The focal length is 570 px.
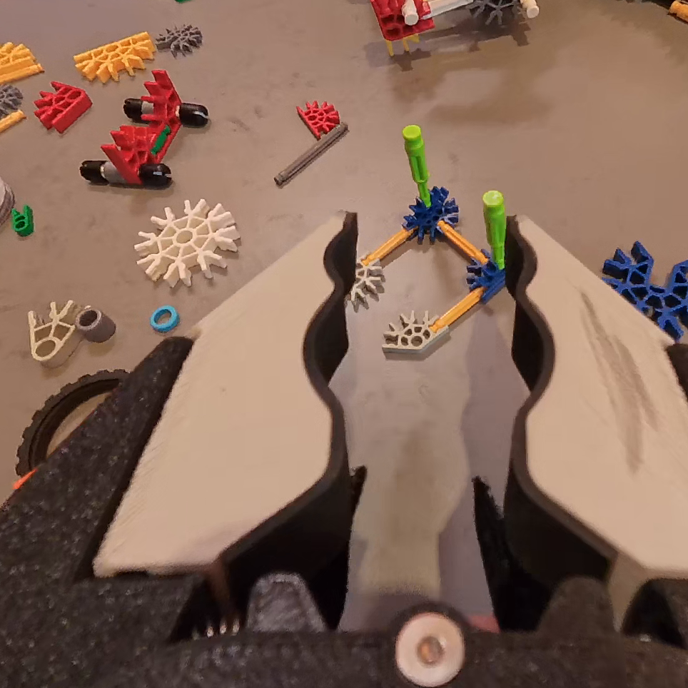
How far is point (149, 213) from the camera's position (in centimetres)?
24.6

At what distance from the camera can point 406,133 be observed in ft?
0.57

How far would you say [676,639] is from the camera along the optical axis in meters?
0.06

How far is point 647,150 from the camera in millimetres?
208

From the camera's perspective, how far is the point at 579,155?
21.4 cm

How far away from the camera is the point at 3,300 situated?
0.24m

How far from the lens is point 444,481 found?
6.73 inches

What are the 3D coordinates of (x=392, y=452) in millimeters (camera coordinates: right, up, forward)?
(16, -32, 179)

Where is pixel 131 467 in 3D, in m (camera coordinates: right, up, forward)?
(-0.025, -0.015, 0.079)

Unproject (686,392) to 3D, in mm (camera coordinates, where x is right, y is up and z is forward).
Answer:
(51, -7, 79)

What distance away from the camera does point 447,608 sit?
0.15 m

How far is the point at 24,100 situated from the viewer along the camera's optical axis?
0.30 metres
